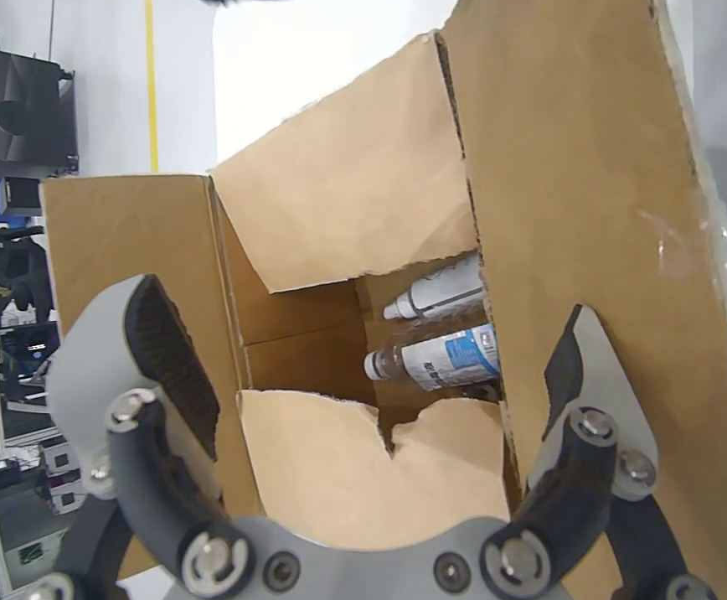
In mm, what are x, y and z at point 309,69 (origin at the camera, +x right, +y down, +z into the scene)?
(-67, -284, 481)

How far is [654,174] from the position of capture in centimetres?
9.3

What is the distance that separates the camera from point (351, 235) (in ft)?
0.931

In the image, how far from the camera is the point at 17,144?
9.103 feet

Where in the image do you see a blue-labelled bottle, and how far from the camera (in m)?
[436,359], 0.337 m

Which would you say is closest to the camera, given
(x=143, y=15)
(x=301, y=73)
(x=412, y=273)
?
(x=412, y=273)

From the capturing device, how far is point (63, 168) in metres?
3.028

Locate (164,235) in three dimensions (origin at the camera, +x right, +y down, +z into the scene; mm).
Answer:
(-161, -52, 322)

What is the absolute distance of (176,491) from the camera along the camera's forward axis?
0.232ft

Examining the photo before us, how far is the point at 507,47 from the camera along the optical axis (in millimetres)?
147

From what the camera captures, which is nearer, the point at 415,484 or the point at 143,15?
the point at 415,484

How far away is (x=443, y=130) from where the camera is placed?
8.39 inches

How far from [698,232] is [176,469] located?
0.407 ft

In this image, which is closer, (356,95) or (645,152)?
(645,152)

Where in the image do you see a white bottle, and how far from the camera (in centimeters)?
[436, 292], 36.0 centimeters

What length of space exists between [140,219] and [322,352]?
0.698 feet

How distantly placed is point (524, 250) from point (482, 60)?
0.085 meters

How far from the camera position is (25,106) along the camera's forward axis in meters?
2.774

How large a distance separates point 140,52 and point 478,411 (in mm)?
2794
